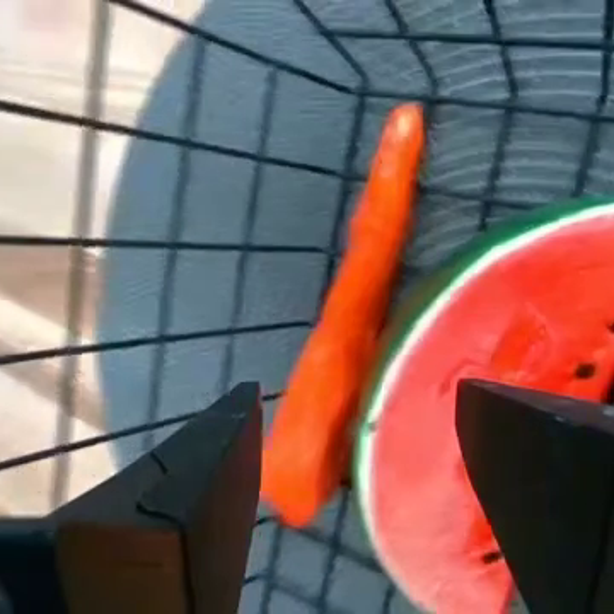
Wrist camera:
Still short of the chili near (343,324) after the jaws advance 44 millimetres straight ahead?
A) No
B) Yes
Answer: B
